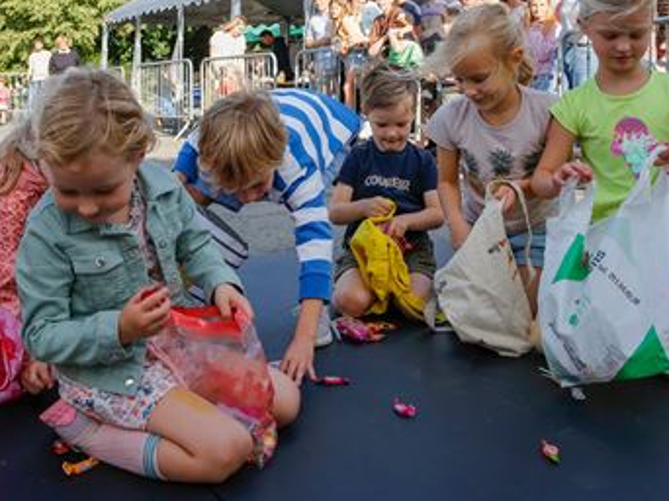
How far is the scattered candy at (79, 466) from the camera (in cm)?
173.2
